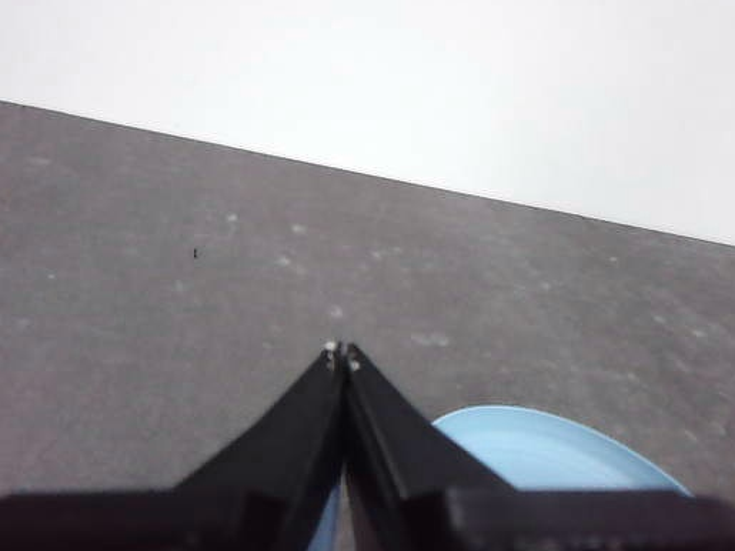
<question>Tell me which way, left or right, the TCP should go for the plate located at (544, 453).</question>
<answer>Easy: right.</answer>
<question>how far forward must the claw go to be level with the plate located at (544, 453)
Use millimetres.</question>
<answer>About 227 millimeters, forward only.</answer>
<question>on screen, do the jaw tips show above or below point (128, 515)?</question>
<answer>In the shot, the jaw tips are above point (128, 515).</answer>
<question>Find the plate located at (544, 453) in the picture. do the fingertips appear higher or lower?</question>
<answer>The fingertips are higher in the picture.</answer>
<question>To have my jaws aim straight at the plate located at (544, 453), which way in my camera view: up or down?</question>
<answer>In the picture, down.</answer>
